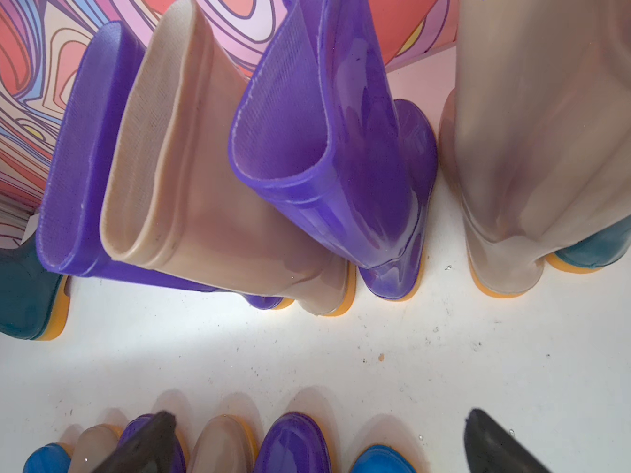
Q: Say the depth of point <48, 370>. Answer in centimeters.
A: 54.0 centimeters
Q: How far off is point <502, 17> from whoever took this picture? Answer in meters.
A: 0.163 meters
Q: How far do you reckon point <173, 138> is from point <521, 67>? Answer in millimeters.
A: 181 millimeters
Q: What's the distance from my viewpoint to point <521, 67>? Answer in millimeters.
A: 165 millimeters
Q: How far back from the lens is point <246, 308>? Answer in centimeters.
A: 43.2 centimeters
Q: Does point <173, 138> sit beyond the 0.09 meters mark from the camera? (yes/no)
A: yes
